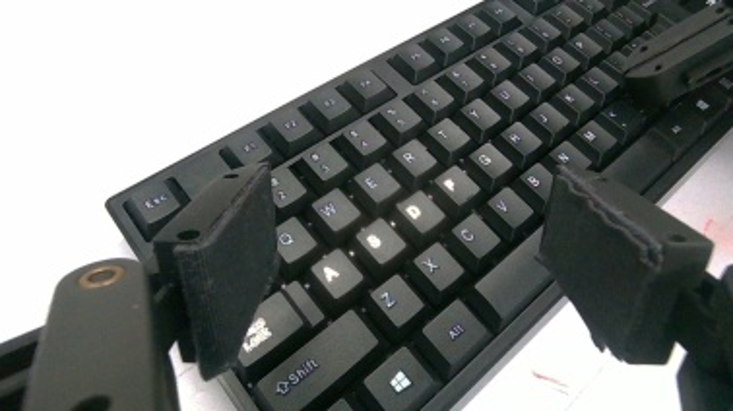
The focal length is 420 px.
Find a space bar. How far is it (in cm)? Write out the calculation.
Position in the image: (516, 280)
Opposite edges: (500, 264), (534, 298)
Apparent size = sqrt((534 - 500)**2 + (298 - 264)**2) = 48 px
Actual size ~ 1.6 cm
Distance = focal length * actual size / apparent size = 420 * 1.6 / 48 = 14.0 cm
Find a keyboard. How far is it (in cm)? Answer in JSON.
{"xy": [414, 152], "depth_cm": 16.3}
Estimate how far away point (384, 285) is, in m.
0.137
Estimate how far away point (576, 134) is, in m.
0.176
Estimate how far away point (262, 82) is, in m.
0.202
